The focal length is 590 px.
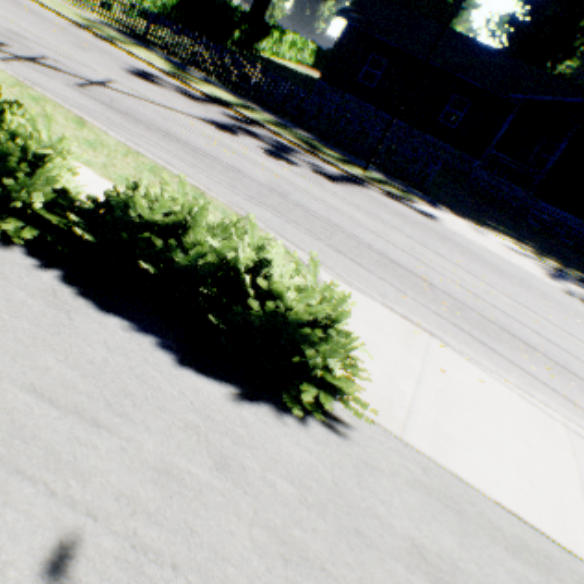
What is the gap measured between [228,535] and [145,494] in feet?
2.14

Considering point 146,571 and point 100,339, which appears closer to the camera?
point 146,571

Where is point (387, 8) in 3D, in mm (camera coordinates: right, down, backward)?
(5505, -17036, -35659)

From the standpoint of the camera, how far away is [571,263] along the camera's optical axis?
76.9ft

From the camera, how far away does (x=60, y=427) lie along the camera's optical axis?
422 centimetres

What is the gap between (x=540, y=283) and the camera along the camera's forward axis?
1720 centimetres

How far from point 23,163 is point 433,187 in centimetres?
2053

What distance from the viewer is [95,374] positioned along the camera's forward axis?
16.1 ft

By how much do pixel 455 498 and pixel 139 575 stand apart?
11.6 ft

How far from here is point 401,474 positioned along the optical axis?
599cm

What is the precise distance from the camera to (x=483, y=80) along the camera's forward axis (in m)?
31.6

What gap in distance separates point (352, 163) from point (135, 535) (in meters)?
17.3

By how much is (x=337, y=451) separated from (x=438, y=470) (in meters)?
1.27

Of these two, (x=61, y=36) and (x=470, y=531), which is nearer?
(x=470, y=531)

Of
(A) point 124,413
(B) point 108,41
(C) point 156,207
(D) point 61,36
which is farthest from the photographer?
(B) point 108,41

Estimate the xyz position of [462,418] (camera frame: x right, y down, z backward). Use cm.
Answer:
(200, 150, -757)

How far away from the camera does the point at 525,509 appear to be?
259 inches

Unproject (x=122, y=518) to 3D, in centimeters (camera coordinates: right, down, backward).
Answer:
(-113, 149, -387)

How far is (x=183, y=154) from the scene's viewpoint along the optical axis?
11940 millimetres

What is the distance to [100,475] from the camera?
4.06m

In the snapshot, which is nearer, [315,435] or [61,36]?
[315,435]

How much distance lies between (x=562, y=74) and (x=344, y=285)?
55129 millimetres

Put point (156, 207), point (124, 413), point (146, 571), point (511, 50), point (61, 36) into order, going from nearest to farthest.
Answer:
1. point (146, 571)
2. point (124, 413)
3. point (156, 207)
4. point (61, 36)
5. point (511, 50)
